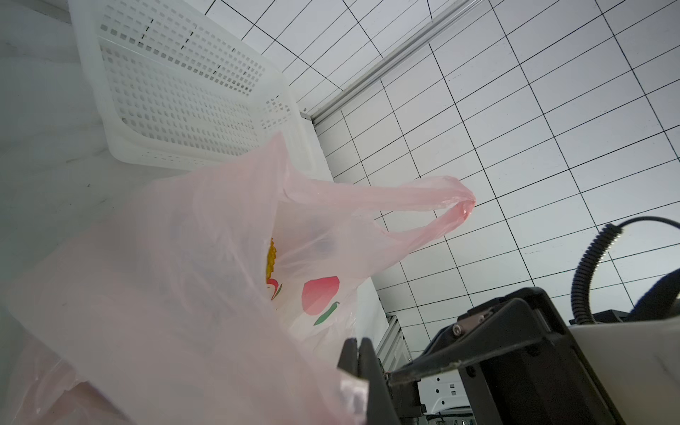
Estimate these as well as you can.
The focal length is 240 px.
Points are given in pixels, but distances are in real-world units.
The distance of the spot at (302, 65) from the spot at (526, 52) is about 57 cm.
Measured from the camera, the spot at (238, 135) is 53 cm away.
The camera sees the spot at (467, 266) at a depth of 70 cm.
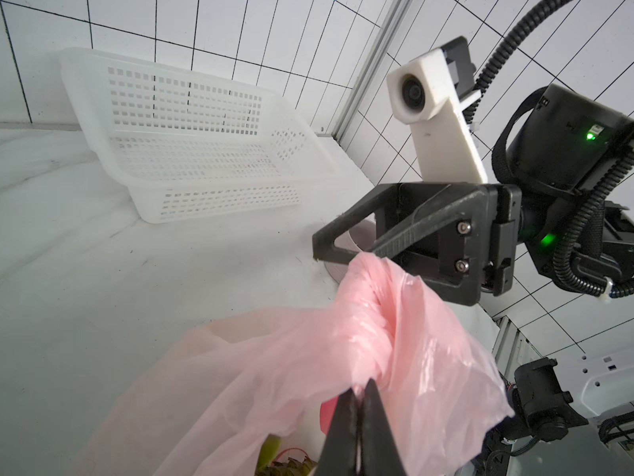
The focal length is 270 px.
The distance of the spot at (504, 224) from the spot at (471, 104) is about 7 cm.
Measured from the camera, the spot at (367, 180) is 79 cm away.
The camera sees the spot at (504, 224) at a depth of 14 cm.
